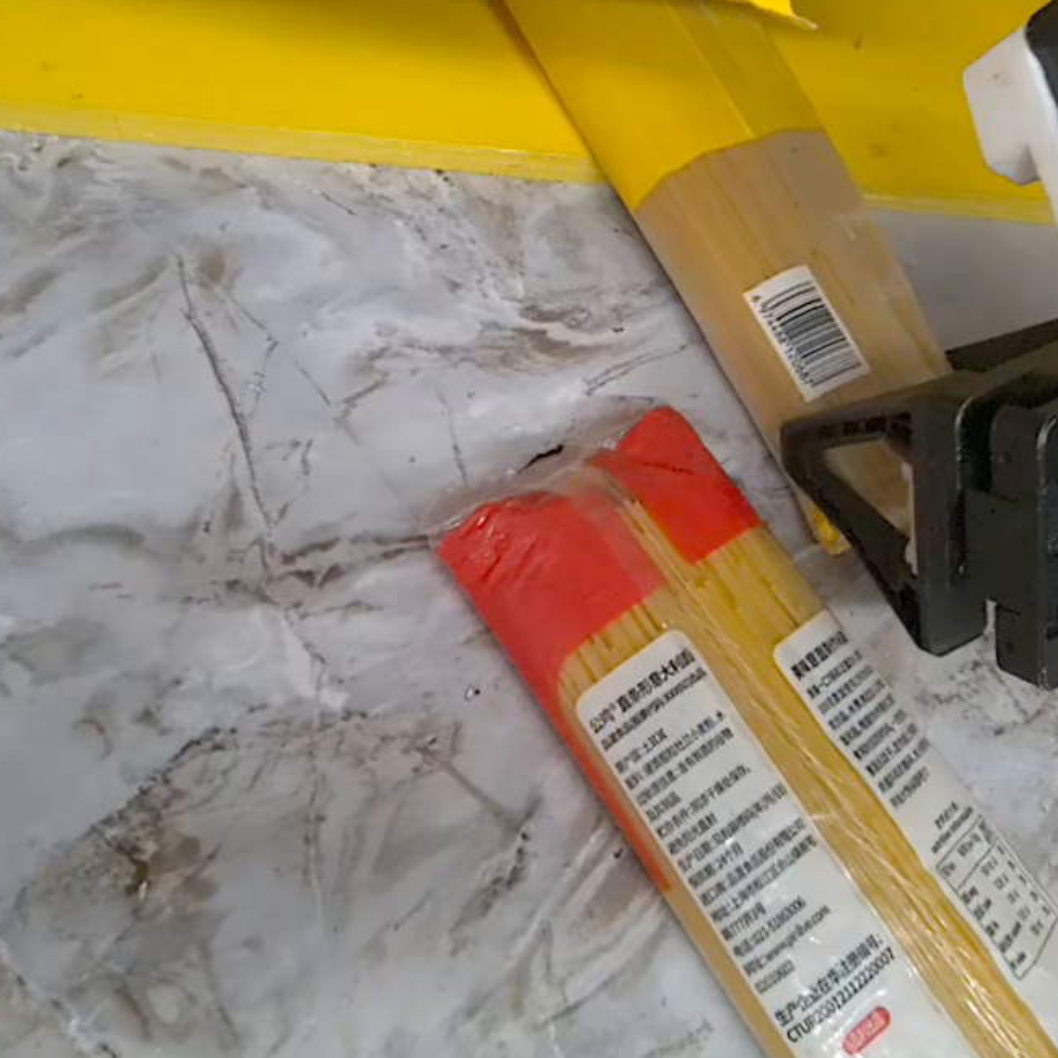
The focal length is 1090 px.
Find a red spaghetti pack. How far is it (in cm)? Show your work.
Location: (767, 800)
Edges: (732, 1000), (990, 832)
Size in the image = sqrt((990 - 732)^2 + (1000 - 832)^2) = 308 px
Physical size ≈ 7.8 cm
Distance from the camera = focal length * physical size / size in the image = 1090 * 7.8 / 308 = 27.6 cm
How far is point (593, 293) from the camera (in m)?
0.36
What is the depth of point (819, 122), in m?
0.37
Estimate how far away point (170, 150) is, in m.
0.36
